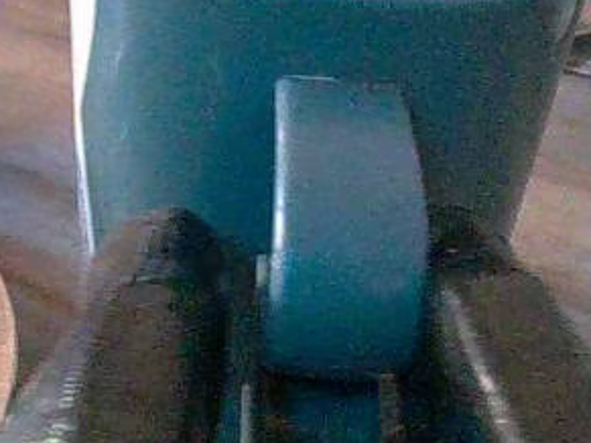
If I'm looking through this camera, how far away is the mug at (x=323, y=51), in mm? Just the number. 95
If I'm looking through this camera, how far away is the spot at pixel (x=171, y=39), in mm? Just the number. 102
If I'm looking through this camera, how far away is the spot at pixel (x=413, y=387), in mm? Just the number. 79
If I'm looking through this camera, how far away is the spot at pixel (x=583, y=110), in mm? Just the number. 293
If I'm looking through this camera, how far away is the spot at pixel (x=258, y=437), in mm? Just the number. 86
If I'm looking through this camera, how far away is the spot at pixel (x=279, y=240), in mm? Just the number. 78
